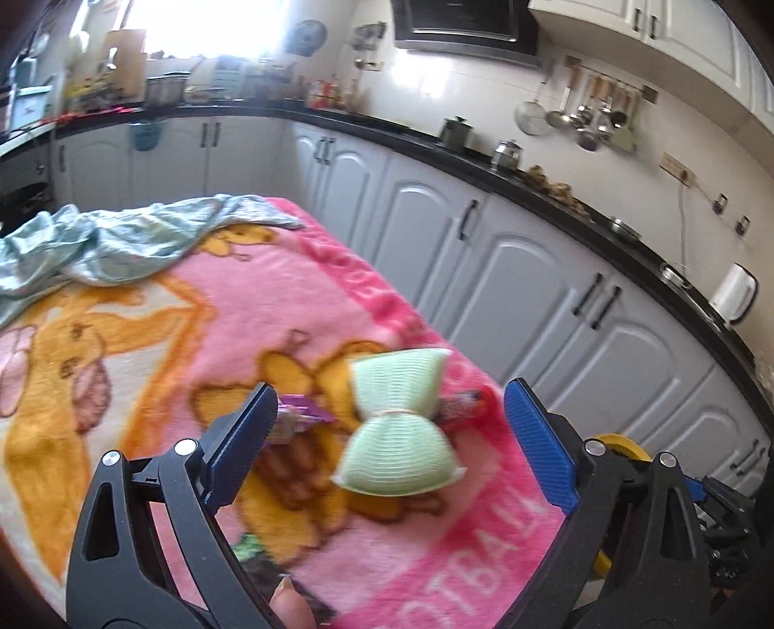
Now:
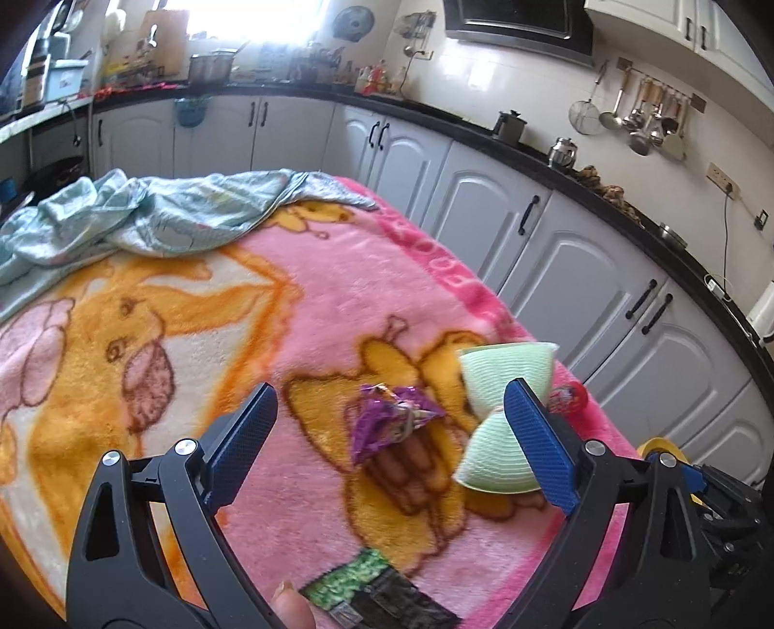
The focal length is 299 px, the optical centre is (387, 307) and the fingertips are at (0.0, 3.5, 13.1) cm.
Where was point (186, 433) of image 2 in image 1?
[116, 434]
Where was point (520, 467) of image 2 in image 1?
[397, 471]
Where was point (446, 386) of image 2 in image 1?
[338, 393]
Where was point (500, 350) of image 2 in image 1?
[390, 357]
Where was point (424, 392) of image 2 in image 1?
[314, 399]
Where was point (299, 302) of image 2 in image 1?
[212, 322]
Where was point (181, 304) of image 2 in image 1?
[119, 327]
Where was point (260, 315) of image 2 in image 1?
[179, 335]
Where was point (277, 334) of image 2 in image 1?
[191, 350]
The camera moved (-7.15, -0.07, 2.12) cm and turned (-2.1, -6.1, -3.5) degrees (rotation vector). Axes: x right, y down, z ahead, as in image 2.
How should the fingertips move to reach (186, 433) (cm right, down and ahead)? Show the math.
Match in image 1: (116, 434)
Lens distortion: too large to triangulate
Estimated depth ≈ 15.0 cm
Right of the camera ≈ -13.1 cm
Down from the camera ≈ 8.2 cm
From the fingertips = (right, down, depth) - fingertips = (-13.1, 8.2, 15.0) - (0.0, 3.5, 13.1) = (-13.1, 4.7, 1.9) cm
Between the fingers? no
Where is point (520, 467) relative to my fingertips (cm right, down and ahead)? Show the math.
Match in image 1: (397, 471)
Lens distortion: too large to triangulate
Estimated depth ≈ 16.2 cm
Right of the camera ≈ 8.8 cm
Down from the camera ≈ 10.5 cm
From the fingertips = (right, down, depth) - fingertips = (8.8, 10.5, 16.2) - (0.0, 3.5, 13.1) = (8.8, 7.0, 3.1) cm
Between the fingers? no
